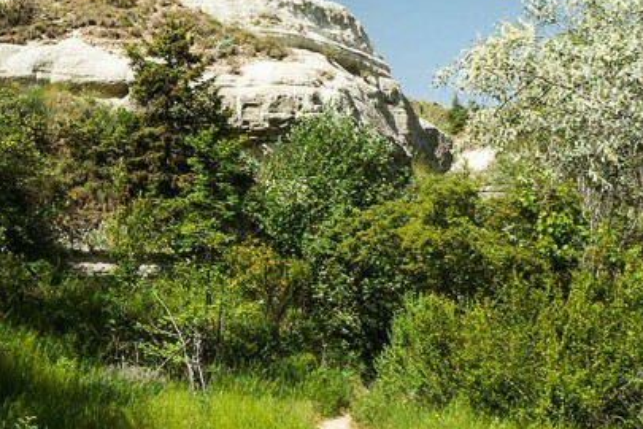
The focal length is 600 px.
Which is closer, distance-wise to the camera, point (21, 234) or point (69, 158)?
point (21, 234)

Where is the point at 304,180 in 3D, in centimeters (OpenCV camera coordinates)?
(-53, -91, 1592)

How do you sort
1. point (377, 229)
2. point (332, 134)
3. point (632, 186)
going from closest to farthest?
1. point (632, 186)
2. point (377, 229)
3. point (332, 134)

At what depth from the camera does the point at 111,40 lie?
63.1 feet

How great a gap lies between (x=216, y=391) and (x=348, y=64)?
631 inches

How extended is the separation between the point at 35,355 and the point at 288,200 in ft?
26.7

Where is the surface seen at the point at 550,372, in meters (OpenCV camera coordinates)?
(2.76, 1.94, 8.29)

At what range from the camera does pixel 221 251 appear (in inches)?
538

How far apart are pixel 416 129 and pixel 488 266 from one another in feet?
42.7

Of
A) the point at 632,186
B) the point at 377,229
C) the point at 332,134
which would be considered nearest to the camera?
the point at 632,186

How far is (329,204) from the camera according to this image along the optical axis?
15667mm

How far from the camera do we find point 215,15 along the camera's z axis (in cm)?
2158

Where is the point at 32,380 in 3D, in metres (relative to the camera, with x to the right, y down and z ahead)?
(-3.86, 2.22, 7.72)

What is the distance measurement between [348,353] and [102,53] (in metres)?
12.1

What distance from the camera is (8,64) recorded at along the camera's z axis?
1744cm

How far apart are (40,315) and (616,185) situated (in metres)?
10.2

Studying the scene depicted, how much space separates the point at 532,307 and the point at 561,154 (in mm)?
2391

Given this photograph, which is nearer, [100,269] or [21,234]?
[21,234]

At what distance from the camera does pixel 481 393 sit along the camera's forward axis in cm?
919

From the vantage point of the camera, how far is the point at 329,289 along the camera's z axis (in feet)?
48.7

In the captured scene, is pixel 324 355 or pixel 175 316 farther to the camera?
pixel 324 355

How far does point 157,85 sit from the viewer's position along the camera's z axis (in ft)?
48.7

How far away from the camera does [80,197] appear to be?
15.1 meters
